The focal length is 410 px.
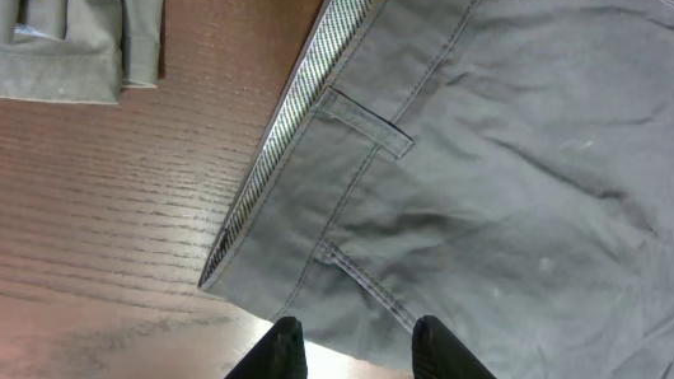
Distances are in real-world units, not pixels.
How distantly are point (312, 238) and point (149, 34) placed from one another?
0.113 meters

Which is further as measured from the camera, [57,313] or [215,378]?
[215,378]

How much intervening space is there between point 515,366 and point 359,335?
9.9 cm

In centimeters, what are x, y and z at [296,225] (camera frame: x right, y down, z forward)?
(-1.9, 1.7, 20.0)

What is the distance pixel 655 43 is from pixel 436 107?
0.124 metres

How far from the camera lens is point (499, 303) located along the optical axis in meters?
0.224

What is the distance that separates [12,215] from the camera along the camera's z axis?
0.198 m

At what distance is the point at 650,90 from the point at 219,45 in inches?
8.90

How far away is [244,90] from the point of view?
195mm

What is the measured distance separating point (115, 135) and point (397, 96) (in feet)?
0.434

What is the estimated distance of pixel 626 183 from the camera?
228 mm

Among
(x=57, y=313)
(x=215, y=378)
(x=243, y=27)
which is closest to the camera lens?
(x=243, y=27)

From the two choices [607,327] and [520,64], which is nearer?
[520,64]

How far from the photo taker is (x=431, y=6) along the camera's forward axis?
0.628 feet

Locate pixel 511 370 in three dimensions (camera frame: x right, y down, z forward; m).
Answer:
(0.102, 0.106, 0.233)

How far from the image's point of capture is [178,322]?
0.733 feet

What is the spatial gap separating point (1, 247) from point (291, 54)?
0.537ft

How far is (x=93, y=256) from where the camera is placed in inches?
8.18

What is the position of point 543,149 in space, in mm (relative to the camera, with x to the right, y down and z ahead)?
(111, -22, 216)

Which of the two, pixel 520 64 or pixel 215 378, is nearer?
pixel 520 64

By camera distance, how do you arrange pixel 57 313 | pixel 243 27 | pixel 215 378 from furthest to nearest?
pixel 215 378 → pixel 57 313 → pixel 243 27

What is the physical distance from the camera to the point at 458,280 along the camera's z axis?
21.9 cm

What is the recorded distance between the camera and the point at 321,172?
20.2 cm
